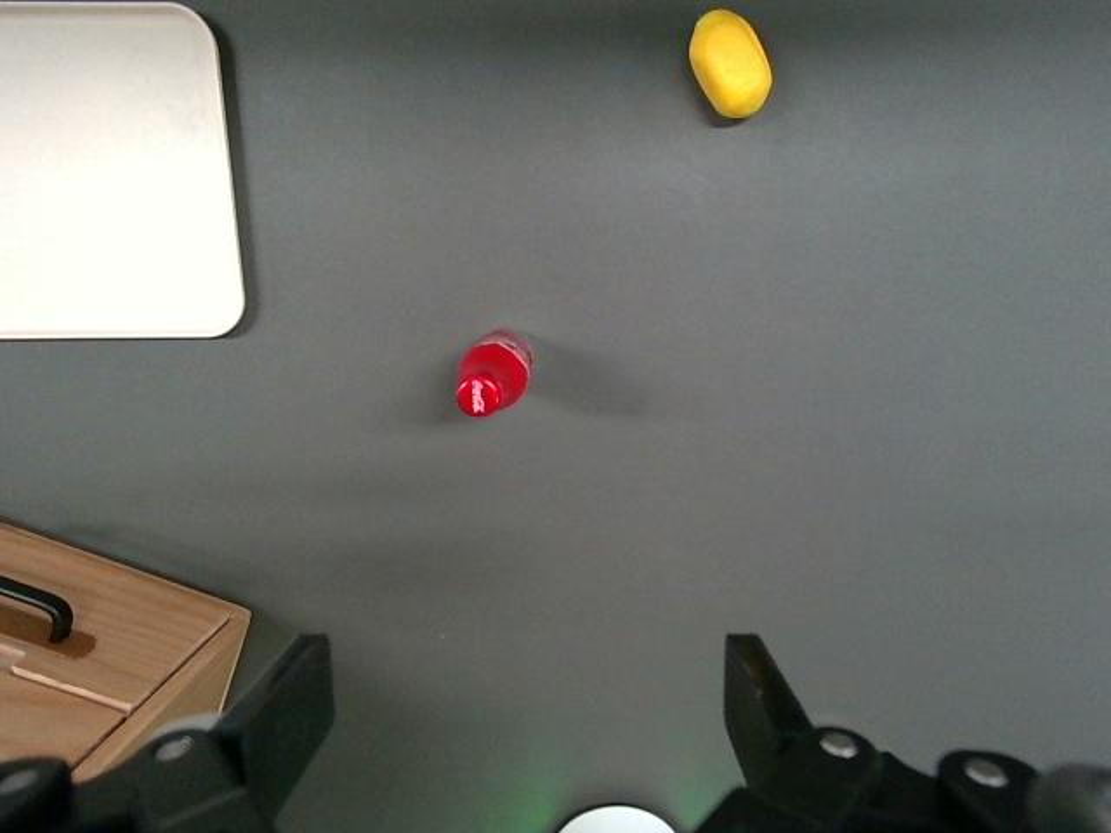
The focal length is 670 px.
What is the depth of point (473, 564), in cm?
65.6
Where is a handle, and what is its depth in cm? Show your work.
Location: (18, 590)
Opposite edges: (10, 578), (70, 632)
Apparent span = sqrt((70 - 10)^2 + (632 - 578)^2) = 81 px
Real span: about 6.4 cm
Distance from the camera = focal length * real span / apparent span = 670 * 6.4 / 81 = 52.9 cm
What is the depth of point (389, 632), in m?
0.671
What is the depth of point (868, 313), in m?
0.606
